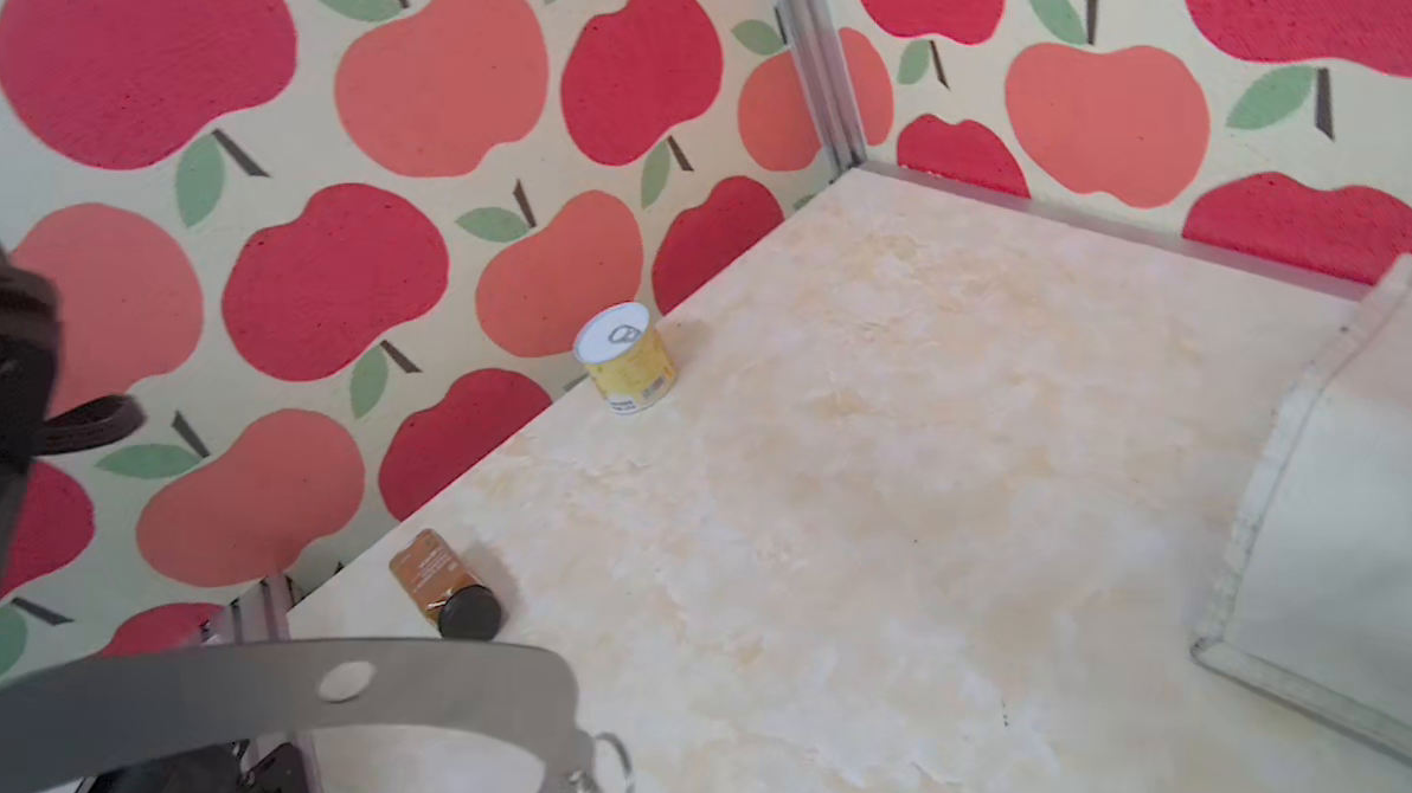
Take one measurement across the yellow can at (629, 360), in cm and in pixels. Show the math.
Physical size ~ 9.3 cm
Edge pixels: (599, 314), (656, 400)
Apparent size = sqrt((656 - 599)**2 + (400 - 314)**2) = 103 px
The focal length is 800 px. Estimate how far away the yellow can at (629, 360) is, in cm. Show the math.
Distance from the camera = focal length * physical size / apparent size = 800 * 9.3 / 103 = 72.2 cm
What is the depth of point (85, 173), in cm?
58.1
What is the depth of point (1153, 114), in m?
0.614
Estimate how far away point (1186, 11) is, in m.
0.550
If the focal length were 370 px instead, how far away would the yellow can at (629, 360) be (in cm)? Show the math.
Distance from the camera = focal length * physical size / apparent size = 370 * 9.3 / 103 = 33.4 cm
